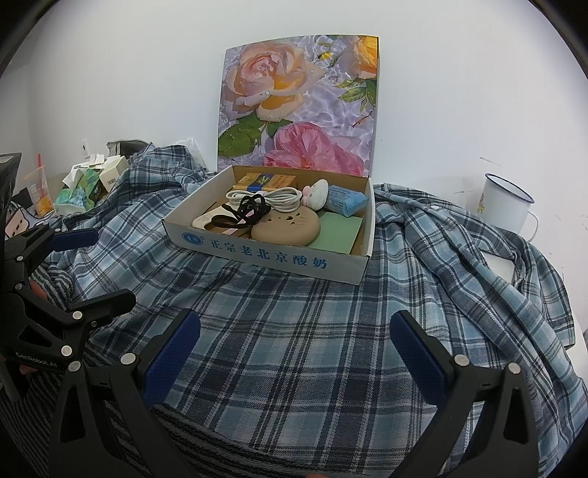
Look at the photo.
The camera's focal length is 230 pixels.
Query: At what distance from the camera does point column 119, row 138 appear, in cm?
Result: roughly 53 cm
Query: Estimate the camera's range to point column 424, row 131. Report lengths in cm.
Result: roughly 32 cm
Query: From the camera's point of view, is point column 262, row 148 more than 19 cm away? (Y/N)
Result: Y
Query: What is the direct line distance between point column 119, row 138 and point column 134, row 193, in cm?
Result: roughly 41 cm
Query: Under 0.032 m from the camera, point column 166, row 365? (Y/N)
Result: N
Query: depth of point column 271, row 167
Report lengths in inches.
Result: roughly 14 in
